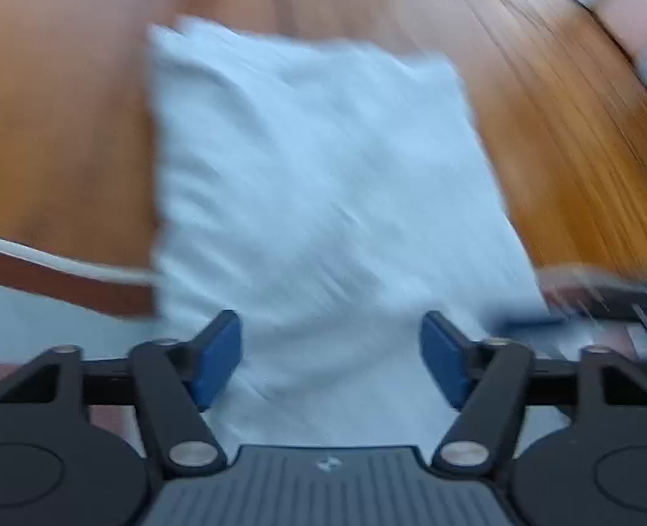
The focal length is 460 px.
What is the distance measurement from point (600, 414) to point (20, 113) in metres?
0.289

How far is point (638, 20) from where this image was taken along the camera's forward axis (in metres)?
1.035

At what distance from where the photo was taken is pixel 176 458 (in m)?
0.064

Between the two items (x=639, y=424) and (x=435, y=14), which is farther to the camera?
(x=435, y=14)

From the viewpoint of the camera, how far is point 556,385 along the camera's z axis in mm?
87

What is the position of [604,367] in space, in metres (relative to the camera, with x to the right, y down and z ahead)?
(0.058, 0.023, 0.082)

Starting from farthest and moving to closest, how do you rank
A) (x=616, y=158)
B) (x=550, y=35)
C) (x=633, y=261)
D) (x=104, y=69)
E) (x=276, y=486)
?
(x=550, y=35) > (x=616, y=158) > (x=633, y=261) > (x=104, y=69) > (x=276, y=486)

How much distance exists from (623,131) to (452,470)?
0.754 m

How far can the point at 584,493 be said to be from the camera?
54mm

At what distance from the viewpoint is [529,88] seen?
1.646 ft

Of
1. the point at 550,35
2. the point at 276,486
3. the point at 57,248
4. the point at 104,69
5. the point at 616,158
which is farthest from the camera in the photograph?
the point at 550,35

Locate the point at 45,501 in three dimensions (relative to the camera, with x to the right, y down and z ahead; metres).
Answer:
(-0.040, 0.035, 0.052)

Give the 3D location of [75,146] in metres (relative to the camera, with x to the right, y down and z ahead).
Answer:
(-0.136, -0.062, 0.223)

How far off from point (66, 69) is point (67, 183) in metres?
0.090

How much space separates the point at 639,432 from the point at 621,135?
710mm

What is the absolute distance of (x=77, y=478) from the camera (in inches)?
2.24

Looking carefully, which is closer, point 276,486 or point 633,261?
point 276,486

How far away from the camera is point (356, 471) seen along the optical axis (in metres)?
0.063

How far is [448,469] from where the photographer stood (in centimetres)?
6.3

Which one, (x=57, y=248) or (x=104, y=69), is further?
(x=104, y=69)

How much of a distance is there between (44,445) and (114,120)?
224mm

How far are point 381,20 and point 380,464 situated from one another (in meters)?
0.455

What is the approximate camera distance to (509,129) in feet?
1.381
